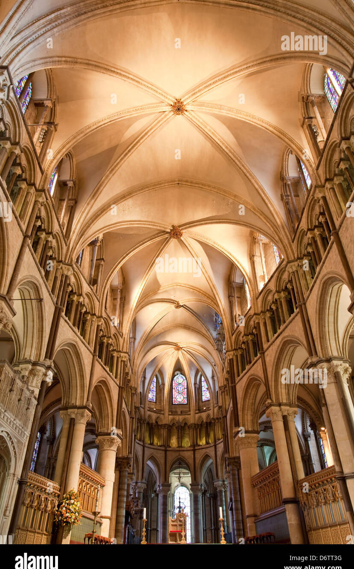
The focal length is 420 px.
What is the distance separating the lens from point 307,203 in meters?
14.9

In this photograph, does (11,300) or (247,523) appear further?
(247,523)

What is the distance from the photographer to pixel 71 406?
53.3 feet

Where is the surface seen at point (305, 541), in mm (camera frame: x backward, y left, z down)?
(-13712, -4181, 8368)

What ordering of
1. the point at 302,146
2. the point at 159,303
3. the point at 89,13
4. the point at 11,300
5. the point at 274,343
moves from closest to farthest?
the point at 11,300
the point at 89,13
the point at 302,146
the point at 274,343
the point at 159,303

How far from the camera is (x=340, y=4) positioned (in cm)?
1052

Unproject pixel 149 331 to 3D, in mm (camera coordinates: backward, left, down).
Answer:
(-29246, 1908, 3239)

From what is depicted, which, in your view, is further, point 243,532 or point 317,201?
point 243,532

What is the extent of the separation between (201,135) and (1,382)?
12.7 m

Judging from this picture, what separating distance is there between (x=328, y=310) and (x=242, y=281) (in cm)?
1107

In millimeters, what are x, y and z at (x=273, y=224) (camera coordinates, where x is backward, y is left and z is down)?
(-17526, -4018, -2475)

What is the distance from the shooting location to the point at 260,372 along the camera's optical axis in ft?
61.7

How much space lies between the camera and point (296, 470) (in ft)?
49.4

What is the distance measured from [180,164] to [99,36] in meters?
6.86

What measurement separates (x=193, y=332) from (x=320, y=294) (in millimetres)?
18819

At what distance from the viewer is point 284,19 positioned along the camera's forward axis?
1197 centimetres

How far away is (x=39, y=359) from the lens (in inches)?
513

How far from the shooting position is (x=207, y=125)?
17062 mm

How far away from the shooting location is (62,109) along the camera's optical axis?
15141mm

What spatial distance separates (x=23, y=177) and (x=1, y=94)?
9.10ft

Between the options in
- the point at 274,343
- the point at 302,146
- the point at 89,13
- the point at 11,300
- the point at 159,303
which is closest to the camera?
the point at 11,300

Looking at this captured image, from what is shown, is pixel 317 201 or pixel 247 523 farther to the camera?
pixel 247 523

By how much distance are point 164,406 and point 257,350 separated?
16.8 m
